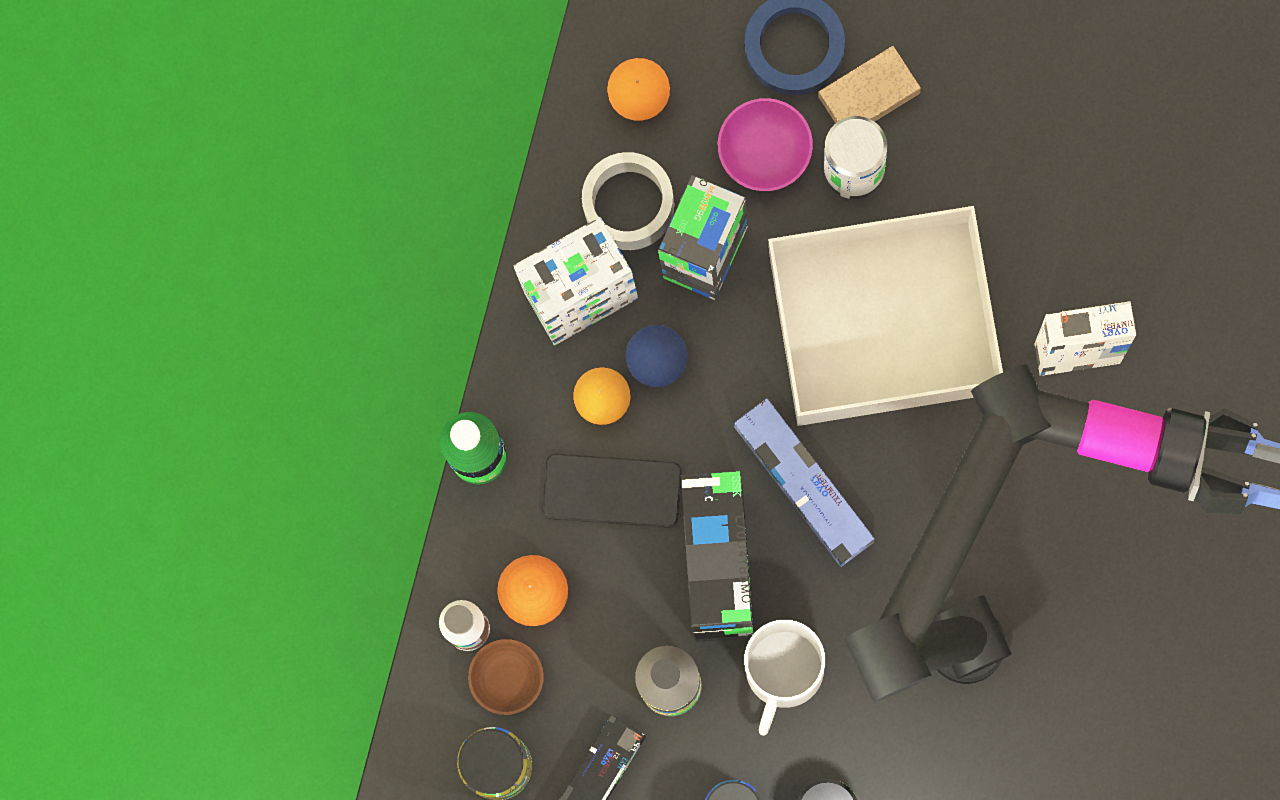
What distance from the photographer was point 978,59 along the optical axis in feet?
12.96

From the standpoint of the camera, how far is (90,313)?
187.72 inches

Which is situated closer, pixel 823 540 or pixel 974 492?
pixel 974 492

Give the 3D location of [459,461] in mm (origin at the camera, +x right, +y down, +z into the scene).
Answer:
(-189, 64, 3780)

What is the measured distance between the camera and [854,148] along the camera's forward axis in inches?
150.29

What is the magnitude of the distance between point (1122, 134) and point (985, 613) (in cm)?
57.3

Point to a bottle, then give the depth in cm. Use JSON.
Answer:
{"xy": [473, 448], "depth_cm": 376.2}

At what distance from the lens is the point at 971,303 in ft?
12.82

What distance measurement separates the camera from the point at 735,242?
387.4 centimetres

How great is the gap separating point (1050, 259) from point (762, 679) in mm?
552

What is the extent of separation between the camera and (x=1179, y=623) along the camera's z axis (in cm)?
384.9

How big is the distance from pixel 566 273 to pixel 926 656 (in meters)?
0.58

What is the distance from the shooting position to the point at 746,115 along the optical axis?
393.6 centimetres

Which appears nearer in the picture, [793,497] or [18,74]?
[793,497]

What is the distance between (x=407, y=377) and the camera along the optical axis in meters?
4.74

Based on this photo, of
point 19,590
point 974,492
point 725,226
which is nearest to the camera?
point 974,492

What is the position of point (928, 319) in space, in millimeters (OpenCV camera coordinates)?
(312, -87, 3907)

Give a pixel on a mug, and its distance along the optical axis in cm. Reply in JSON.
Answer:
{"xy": [783, 666], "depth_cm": 385.6}

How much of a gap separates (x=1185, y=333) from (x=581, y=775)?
2.640ft
